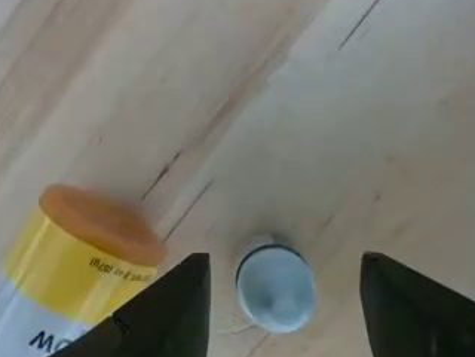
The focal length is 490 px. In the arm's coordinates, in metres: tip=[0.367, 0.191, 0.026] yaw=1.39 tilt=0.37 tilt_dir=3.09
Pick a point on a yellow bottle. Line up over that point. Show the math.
Yellow bottle: pixel (60, 289)
Where the gripper would land: (294, 273)
Error right in the image ≈ -0.052 m
Error up in the image ≈ -0.002 m
Image right, in the arm's axes = (cos(yaw), sin(yaw)) = (cos(1.39), sin(1.39)) = (0.180, 0.984)
Image up, in the arm's axes = (-sin(yaw), cos(yaw)) = (-0.984, 0.180)
Move = error right * image right + error up * image up = -0.052 * (0.180, 0.984) + (-0.002) * (-0.984, 0.180) = (-0.007, -0.052) m
New position = tip + move = (0.367, 0.191) + (-0.007, -0.052) = (0.360, 0.139) m
Distance to move = sqrt((-0.007)^2 + (-0.052)^2) = 0.052 m
Lined up before the move (within 0.02 m)? 0.052 >= 0.02, so no
